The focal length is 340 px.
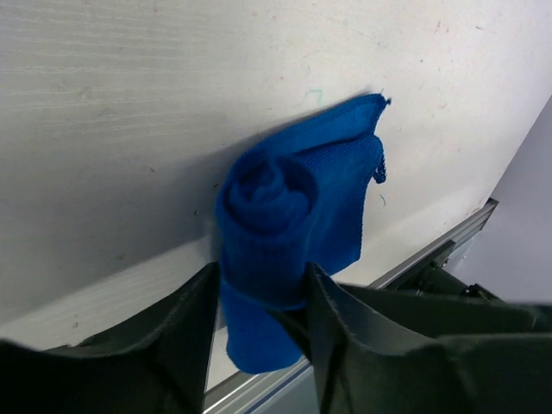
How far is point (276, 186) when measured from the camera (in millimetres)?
136

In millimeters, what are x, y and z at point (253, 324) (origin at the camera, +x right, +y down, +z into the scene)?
(-14, 58, 170)

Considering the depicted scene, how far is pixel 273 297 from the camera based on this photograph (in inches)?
5.63

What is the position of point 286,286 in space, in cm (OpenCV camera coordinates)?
(0.2, 3.3, 14.4)

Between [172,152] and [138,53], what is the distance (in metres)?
0.04

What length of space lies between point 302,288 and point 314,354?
1.22 inches

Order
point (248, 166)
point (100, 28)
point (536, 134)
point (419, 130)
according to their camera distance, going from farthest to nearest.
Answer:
point (536, 134), point (419, 130), point (248, 166), point (100, 28)

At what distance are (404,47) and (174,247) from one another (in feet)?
0.56

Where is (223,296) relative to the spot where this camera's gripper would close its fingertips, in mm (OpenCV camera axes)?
(-19, 17, 12)

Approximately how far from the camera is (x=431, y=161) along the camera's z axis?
0.32m

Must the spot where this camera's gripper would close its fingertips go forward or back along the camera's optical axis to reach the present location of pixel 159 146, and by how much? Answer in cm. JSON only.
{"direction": "back", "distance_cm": 2.4}

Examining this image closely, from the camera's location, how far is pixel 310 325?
0.14 metres

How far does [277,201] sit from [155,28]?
0.07 m

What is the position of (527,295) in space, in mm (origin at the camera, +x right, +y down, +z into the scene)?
(512, 178, 692)

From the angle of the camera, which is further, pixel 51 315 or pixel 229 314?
pixel 229 314

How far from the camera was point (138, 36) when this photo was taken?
10.0 cm

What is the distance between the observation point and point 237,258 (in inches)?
5.35

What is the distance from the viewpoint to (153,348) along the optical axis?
0.230 ft

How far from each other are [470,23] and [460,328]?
0.22 m

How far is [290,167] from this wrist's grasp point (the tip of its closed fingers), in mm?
45

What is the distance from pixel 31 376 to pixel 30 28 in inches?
3.35

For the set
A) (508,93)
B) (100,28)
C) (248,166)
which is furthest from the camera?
(508,93)

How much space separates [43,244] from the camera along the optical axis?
4.48 inches

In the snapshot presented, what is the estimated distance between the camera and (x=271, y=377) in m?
0.33

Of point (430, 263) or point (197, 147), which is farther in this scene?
point (430, 263)

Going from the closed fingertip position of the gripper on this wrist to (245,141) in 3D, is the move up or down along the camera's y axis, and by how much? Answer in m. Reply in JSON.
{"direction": "up", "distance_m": 0.055}
